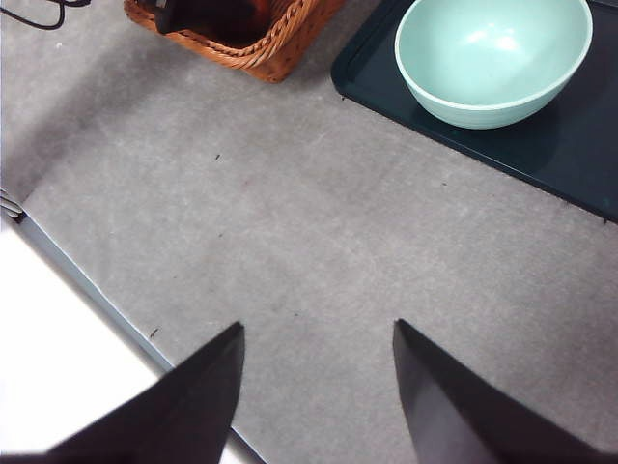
<question>I need to point straight at the teal bowl seen at (492,58). How much left/right, how much up/down? (in cm) A rough figure will do. Spell it out.</question>
<answer>Right fourteen centimetres, up seven centimetres</answer>
<question>How far forward, along the gripper's axis, is the dark tray seen at (579,156) from the tips of the jaws? (in cm) A rough figure will do. Spell it out.</question>
<answer>Nineteen centimetres</answer>
<question>Is the target, the dark tray seen at (579,156), left or right of where the fingers are?</question>
<answer>Right</answer>
